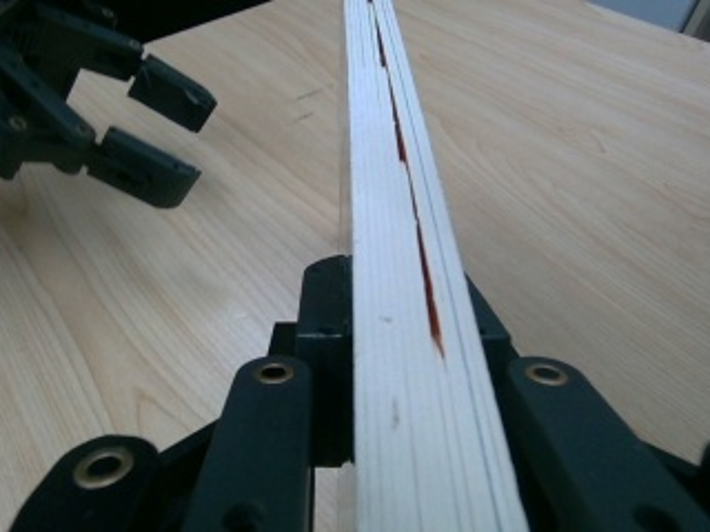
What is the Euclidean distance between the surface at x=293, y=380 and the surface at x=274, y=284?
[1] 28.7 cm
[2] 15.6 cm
[2]
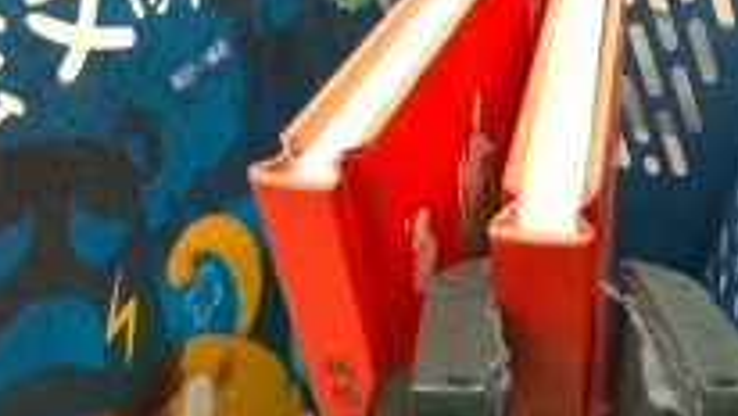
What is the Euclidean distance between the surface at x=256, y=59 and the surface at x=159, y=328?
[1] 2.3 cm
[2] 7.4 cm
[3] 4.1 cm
[2]
